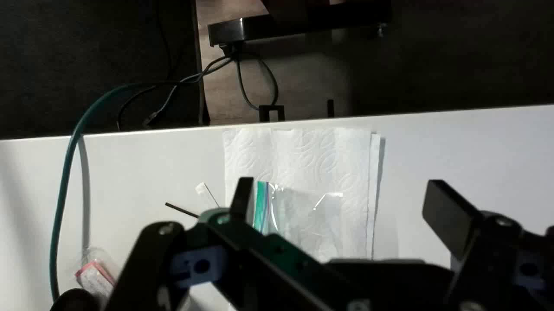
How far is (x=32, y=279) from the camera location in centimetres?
47.3

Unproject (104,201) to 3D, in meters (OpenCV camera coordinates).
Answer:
(-0.240, 0.062, 0.438)

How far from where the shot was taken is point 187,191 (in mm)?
417

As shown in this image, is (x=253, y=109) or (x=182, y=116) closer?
(x=253, y=109)

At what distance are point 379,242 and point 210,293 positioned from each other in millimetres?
238

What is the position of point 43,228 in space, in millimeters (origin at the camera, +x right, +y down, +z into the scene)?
(-339, 103, 458)

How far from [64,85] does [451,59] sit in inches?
62.73

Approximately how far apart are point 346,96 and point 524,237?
3.442 feet

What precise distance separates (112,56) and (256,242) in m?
1.547

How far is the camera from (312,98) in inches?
44.95

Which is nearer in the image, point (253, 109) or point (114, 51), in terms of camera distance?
point (253, 109)

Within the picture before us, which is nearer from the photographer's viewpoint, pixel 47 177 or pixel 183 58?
pixel 47 177

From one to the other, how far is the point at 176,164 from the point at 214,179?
5.5 cm

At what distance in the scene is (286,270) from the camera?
0.083m

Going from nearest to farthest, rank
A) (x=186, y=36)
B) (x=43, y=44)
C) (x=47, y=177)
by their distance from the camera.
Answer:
(x=47, y=177) → (x=186, y=36) → (x=43, y=44)

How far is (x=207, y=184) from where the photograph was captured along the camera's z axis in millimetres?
410

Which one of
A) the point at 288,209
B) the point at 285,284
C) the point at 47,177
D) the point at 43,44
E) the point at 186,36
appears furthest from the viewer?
the point at 43,44

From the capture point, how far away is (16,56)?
4.769ft

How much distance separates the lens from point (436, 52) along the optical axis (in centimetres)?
105.4

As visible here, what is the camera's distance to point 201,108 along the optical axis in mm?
1257

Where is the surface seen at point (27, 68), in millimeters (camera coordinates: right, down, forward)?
(-1157, -404, 1457)

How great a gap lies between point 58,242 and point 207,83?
87.2cm

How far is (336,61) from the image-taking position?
1.105 m
